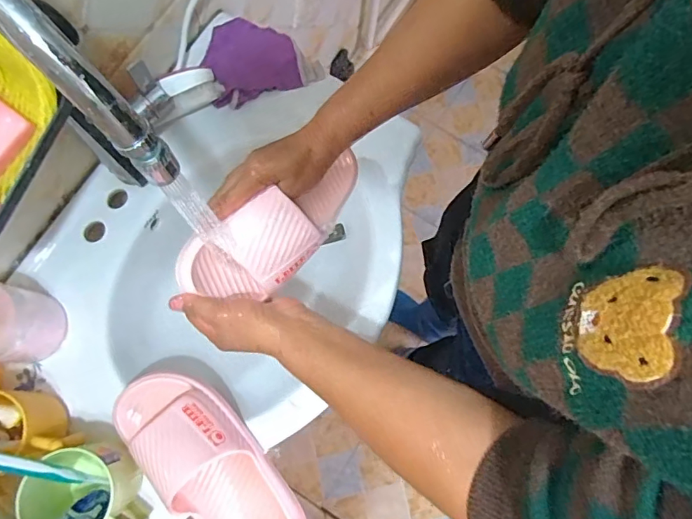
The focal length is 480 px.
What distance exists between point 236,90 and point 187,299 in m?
0.310

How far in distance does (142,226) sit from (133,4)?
0.846 feet

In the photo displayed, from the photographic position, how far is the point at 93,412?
0.542 meters

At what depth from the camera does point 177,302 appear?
1.508 feet

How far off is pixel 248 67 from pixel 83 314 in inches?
15.09

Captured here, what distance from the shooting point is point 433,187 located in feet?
5.075

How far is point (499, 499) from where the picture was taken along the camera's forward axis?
0.288 meters

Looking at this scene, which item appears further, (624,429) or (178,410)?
(178,410)

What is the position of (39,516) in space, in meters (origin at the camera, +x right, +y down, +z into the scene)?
(-0.299, 0.250, 0.448)

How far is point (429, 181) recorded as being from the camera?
1.546m

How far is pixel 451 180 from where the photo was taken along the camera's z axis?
1.550 meters

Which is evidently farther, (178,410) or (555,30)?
(178,410)

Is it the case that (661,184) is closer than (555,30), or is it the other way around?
(661,184)

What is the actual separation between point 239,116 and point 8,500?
0.502 metres

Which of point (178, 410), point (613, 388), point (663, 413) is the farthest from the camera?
point (178, 410)

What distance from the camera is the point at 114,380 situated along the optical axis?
1.834 feet

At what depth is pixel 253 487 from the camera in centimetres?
52.2

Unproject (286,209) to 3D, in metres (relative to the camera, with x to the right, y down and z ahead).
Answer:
(-0.060, -0.049, 0.465)

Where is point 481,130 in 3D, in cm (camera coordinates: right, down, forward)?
(43.3, -41.6, 157.5)

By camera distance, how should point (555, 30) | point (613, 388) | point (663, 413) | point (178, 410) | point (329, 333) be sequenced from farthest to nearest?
point (178, 410) → point (329, 333) → point (555, 30) → point (613, 388) → point (663, 413)

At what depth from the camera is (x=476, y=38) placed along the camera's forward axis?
420 mm

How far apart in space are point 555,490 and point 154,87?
0.523 m

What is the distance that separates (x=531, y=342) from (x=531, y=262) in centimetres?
4.9
